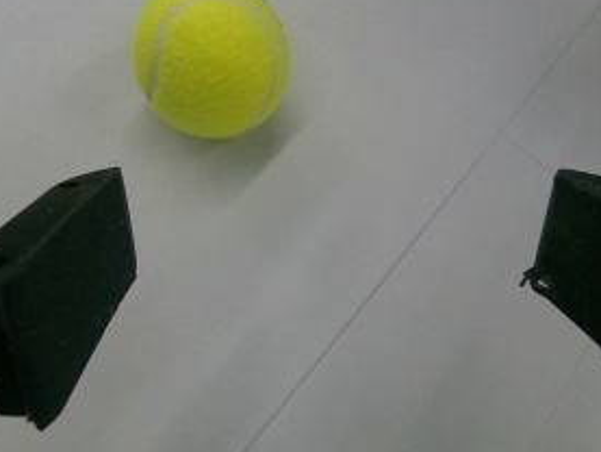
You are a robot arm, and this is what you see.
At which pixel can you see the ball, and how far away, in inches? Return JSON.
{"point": [211, 57], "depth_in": 7}
